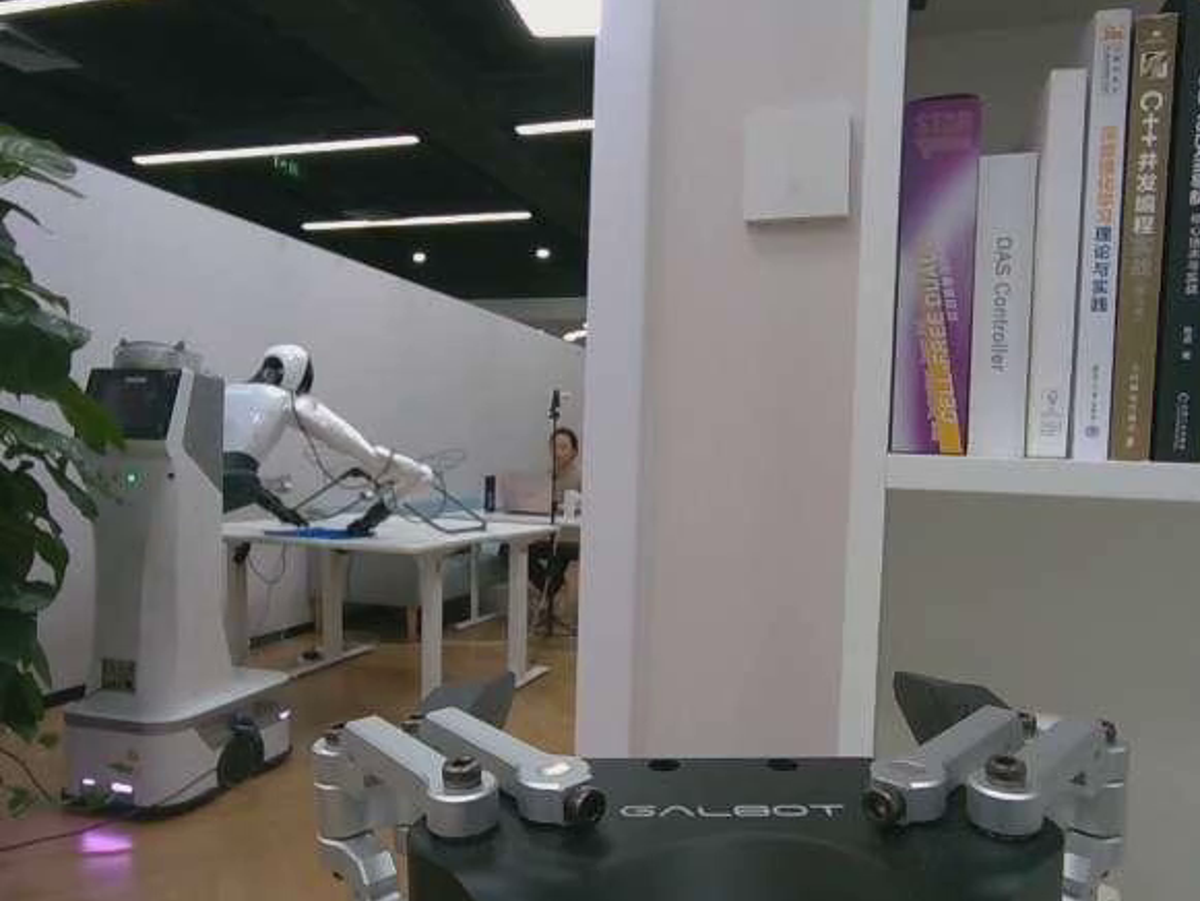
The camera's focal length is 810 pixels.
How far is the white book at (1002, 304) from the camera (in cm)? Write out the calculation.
True size ≈ 3.0 cm
Opposite edges: (972, 303), (1028, 306)
Apparent size = √((1028 − 972)² + (306 − 303)²) = 56 px
Depth = focal length × true size / apparent size = 810 × 3.0 / 56 = 43.4 cm
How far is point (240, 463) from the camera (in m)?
2.580
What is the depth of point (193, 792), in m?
2.329
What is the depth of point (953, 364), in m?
0.465
